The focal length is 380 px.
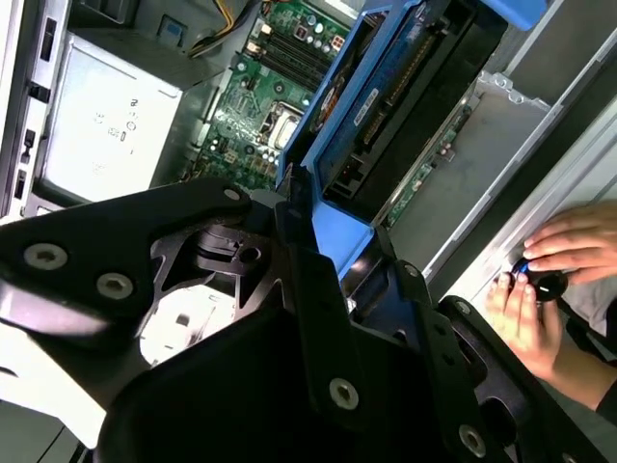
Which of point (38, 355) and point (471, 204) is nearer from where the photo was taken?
point (38, 355)

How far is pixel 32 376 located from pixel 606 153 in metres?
0.567

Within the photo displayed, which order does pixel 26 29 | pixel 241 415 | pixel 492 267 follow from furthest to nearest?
1. pixel 492 267
2. pixel 26 29
3. pixel 241 415

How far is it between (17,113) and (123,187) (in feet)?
0.271

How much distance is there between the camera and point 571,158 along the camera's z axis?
450 mm

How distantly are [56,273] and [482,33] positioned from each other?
131mm

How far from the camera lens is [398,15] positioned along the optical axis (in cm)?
13.4

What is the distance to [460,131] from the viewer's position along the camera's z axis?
41.9 centimetres

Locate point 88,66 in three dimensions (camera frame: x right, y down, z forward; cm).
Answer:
(-15.0, -11.2, 25.8)

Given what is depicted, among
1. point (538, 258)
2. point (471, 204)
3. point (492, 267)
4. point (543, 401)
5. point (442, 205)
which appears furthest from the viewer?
point (492, 267)

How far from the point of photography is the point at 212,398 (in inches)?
2.39

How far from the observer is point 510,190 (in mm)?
285

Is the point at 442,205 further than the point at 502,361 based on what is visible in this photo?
Yes

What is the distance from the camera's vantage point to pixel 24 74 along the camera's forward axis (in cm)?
25.0

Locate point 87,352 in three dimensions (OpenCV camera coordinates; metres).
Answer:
(-0.037, 0.021, 0.064)

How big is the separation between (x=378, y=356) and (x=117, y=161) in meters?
0.274

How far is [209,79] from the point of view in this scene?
13.64 inches

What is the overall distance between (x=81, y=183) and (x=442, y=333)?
0.300 metres

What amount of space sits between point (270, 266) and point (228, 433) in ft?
0.162

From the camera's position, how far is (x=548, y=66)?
32.5 centimetres

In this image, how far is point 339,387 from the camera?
0.066 metres

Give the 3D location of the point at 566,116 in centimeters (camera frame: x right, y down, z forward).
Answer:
(17.8, -7.8, 25.9)
